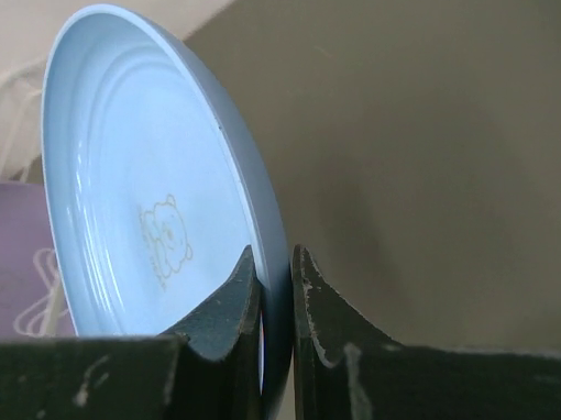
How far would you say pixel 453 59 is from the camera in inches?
12.38

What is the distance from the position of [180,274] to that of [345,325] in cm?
13.0

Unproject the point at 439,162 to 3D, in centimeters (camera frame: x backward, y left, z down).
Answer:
(-30.0, -11.2, -3.4)

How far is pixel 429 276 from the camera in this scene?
0.28 m

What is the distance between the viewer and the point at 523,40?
28.8 cm

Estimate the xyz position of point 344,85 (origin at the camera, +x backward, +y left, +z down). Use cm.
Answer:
(-36.8, -5.6, -10.8)

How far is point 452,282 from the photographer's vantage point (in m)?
0.27

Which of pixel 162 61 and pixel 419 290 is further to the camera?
pixel 419 290

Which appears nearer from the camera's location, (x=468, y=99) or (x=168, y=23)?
(x=468, y=99)

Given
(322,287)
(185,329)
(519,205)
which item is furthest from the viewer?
(519,205)

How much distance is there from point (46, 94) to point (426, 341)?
0.850 feet

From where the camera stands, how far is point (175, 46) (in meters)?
0.13

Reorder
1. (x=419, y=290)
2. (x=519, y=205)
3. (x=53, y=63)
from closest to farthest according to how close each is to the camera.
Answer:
(x=53, y=63)
(x=519, y=205)
(x=419, y=290)

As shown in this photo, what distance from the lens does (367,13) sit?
376 mm

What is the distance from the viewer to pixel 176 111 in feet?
0.57

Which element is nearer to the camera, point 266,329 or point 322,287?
point 266,329

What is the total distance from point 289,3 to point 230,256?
361mm

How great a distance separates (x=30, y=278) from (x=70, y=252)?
24.0cm

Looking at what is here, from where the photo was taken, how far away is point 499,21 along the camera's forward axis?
11.87 inches

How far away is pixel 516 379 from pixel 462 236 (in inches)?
10.40

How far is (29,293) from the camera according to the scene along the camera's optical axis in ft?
1.45

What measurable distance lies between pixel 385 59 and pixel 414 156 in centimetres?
9.4

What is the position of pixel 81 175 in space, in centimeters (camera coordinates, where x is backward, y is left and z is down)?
(-24.0, 11.0, -1.9)
